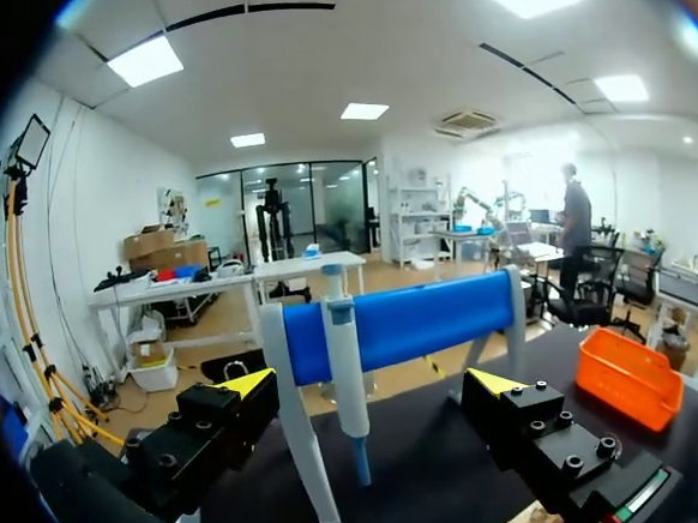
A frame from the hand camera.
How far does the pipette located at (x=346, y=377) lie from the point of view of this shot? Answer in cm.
around 18.2 cm
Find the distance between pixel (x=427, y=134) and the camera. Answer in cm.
around 449.5 cm
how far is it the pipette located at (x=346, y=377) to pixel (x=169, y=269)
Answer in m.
around 3.051 m
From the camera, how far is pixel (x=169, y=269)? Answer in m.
around 2.417 m
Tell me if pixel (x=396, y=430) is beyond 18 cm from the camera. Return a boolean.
true
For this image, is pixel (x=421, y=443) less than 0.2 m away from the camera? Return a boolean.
false
